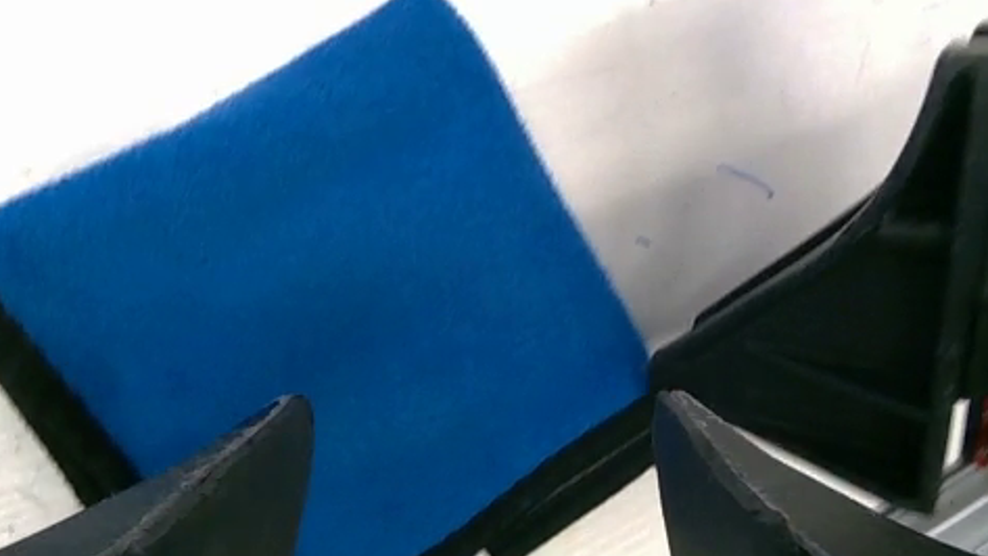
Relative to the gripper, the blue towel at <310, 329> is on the left.
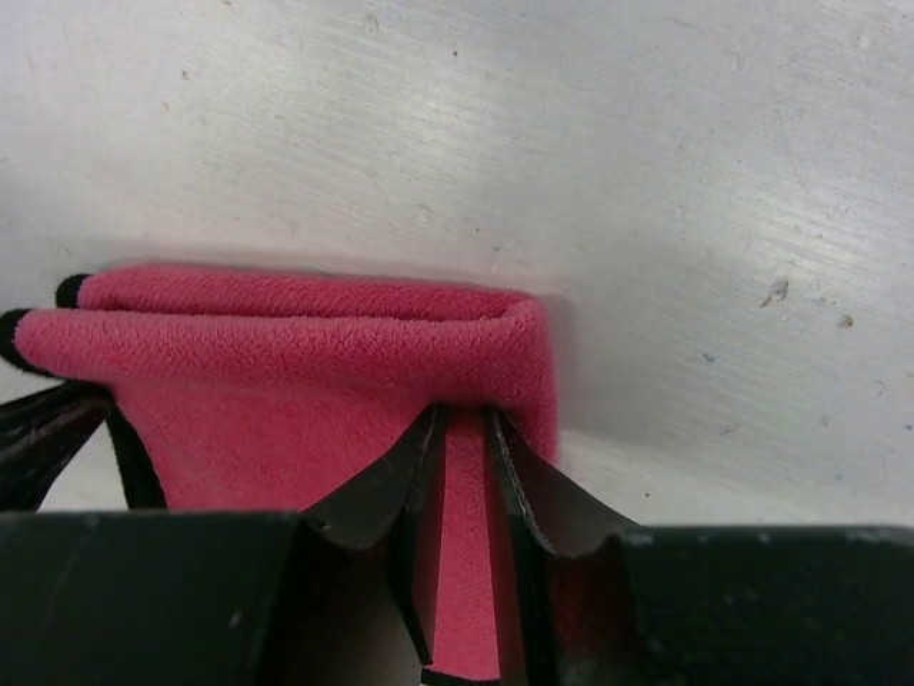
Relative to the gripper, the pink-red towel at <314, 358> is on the left.
